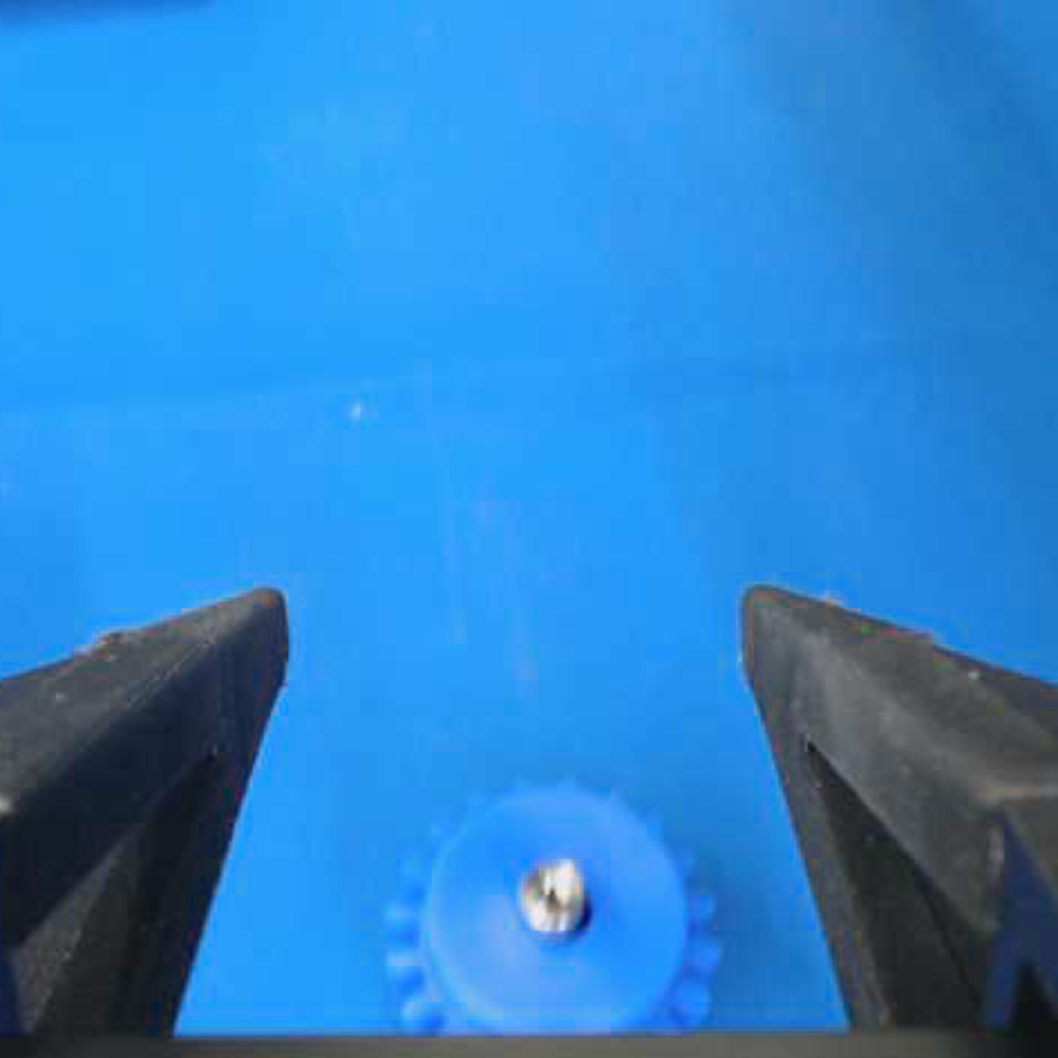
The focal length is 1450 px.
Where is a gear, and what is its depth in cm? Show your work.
Pixel: (551, 915)
Endpoints: (387, 912), (711, 907)
Size in the image = sqrt((711 - 387)^2 + (912 - 907)^2) = 324 px
Real size: about 6.2 cm
Depth = focal length * real size / size in the image = 1450 * 6.2 / 324 = 27.7 cm
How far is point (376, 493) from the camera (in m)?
0.37
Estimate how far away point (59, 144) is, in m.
0.43
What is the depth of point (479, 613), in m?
0.35
